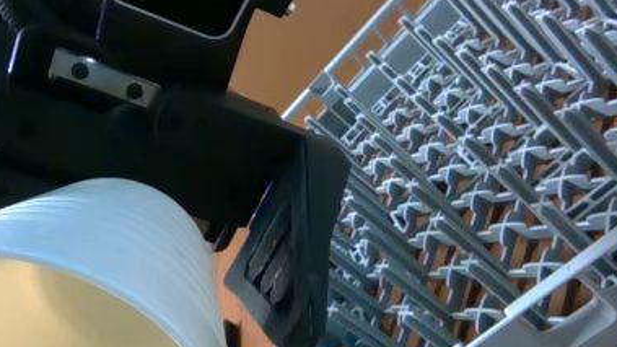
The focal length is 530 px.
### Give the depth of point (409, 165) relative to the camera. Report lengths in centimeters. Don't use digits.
fifty-six centimetres

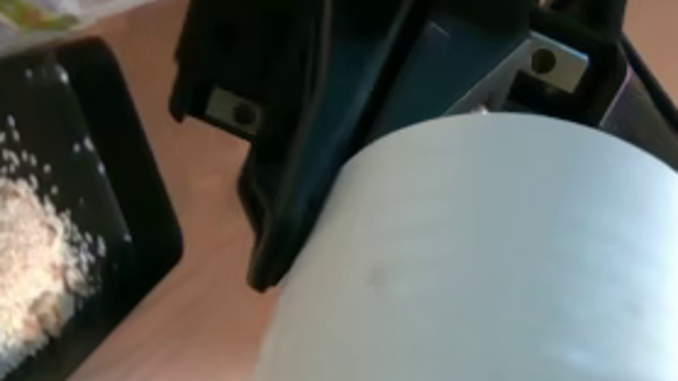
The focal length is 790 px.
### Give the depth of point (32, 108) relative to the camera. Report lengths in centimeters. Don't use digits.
fifty-eight centimetres

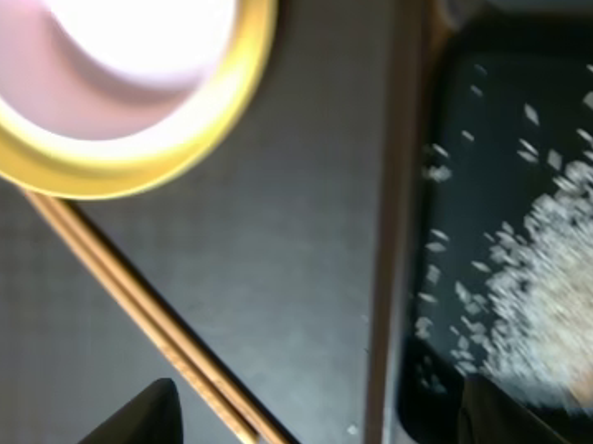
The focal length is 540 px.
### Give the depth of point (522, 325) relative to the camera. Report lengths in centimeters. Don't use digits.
twenty-six centimetres

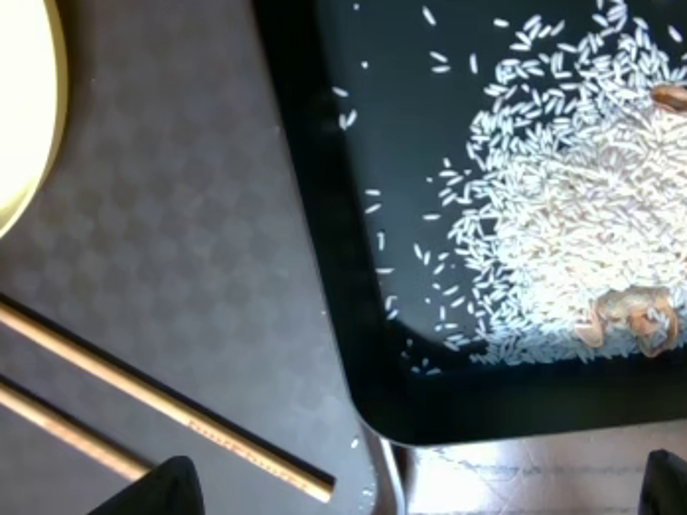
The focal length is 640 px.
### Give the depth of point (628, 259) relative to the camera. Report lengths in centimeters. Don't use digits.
twenty-three centimetres

